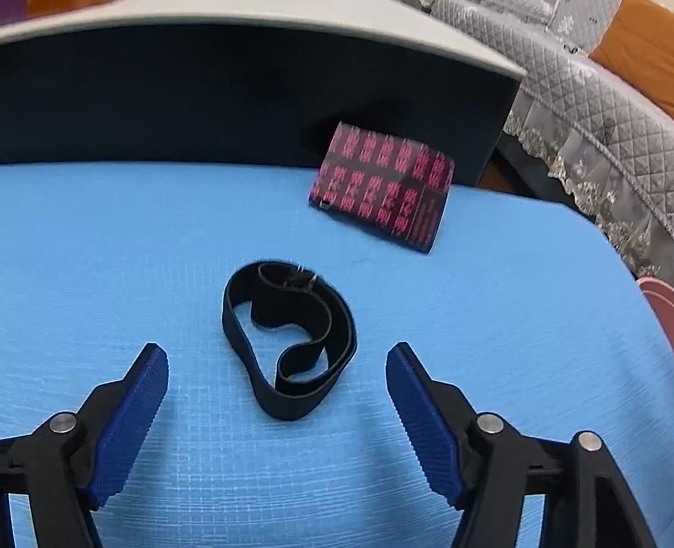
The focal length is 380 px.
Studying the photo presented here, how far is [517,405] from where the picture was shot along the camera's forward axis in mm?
159

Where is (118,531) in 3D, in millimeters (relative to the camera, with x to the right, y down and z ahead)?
(-69, 90, 89)

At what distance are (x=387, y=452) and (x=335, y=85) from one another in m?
0.20

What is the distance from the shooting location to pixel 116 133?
0.20m

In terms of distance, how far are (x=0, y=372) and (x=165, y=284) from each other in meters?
0.09

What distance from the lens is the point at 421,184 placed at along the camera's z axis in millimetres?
208

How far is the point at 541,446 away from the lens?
7.7 cm

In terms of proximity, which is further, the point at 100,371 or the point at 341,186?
the point at 341,186

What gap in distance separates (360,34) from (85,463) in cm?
22.6

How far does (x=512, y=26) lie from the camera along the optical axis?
0.85 metres

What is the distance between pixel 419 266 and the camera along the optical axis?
0.21m

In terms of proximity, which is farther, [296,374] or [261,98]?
[261,98]

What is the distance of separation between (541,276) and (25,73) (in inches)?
14.17

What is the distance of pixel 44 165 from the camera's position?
0.640 ft

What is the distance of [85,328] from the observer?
135 mm

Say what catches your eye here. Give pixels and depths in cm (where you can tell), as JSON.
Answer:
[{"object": "pink-patterned packet", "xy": [381, 191], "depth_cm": 20.7}, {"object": "black elastic band", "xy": [286, 403]}]

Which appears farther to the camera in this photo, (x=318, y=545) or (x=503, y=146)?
(x=503, y=146)

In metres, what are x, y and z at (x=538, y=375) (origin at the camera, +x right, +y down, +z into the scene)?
(0.107, 0.054, 0.173)
